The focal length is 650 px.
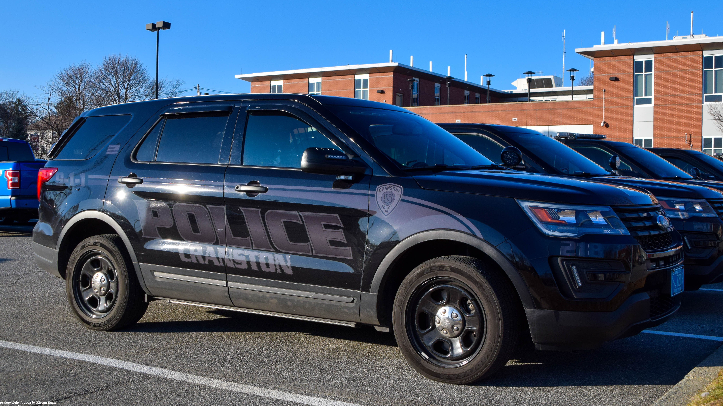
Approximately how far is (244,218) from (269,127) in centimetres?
73

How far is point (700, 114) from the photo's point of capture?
4483 cm

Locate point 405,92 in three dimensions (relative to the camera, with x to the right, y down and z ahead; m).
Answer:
(4.29, -10.88, 63.48)

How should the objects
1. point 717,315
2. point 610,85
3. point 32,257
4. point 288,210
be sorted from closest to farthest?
1. point 288,210
2. point 717,315
3. point 32,257
4. point 610,85

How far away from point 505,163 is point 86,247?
3839 millimetres

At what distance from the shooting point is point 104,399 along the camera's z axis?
3.79m

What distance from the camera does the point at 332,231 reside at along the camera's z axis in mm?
4378

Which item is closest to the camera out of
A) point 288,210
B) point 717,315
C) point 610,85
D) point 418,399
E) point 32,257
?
point 418,399

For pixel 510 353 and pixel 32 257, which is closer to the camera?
pixel 510 353

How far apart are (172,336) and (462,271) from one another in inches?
104

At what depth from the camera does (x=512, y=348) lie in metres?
3.88

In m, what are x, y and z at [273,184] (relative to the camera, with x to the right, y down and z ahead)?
(-0.63, -0.13, 4.62)

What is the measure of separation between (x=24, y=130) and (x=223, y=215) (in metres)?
58.5

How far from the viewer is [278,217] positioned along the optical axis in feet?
15.0

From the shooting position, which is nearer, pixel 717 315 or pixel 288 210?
pixel 288 210

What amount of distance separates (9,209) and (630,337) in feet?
38.8

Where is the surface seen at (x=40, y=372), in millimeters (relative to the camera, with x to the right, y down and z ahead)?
(-2150, 1133, 4310)

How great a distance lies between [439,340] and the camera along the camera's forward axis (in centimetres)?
411

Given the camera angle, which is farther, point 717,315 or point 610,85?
point 610,85

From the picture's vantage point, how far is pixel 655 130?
46.4 meters

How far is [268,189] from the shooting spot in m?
4.63

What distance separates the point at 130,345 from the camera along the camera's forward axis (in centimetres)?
499

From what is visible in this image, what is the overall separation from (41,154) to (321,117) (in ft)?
184
